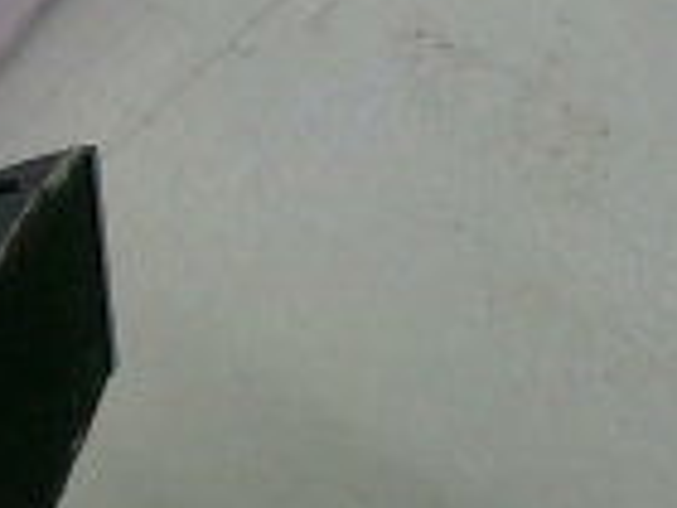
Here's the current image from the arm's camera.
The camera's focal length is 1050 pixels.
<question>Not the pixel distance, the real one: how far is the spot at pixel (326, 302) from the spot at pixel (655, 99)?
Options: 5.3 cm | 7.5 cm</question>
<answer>7.5 cm</answer>
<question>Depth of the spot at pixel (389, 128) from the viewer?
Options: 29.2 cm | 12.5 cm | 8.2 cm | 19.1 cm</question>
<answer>19.1 cm</answer>
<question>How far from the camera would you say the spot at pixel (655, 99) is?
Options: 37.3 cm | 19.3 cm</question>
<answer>19.3 cm</answer>
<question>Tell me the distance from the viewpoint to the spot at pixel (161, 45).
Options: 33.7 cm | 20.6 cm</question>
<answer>20.6 cm</answer>
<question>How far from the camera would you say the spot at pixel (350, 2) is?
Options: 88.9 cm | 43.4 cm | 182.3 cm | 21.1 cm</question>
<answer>21.1 cm</answer>
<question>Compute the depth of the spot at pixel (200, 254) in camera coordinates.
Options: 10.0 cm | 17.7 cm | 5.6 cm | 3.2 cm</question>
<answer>17.7 cm</answer>
